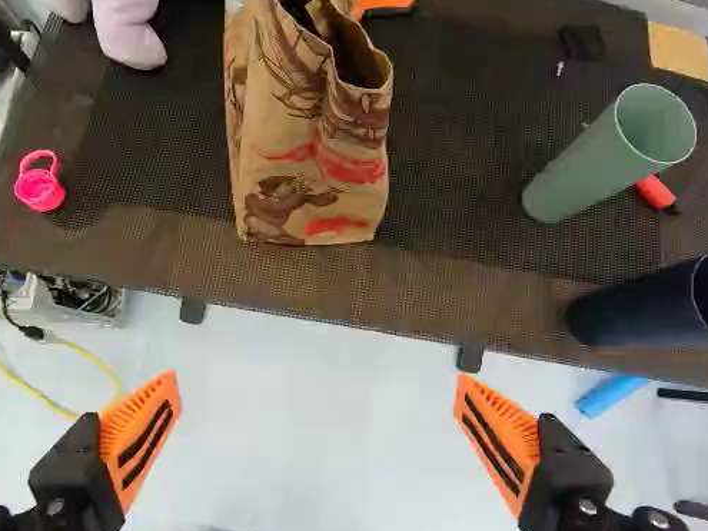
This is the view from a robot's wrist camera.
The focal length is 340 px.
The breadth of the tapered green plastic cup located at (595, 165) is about 8.2 cm.
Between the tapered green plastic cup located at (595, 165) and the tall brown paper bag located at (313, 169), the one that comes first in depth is the tall brown paper bag.
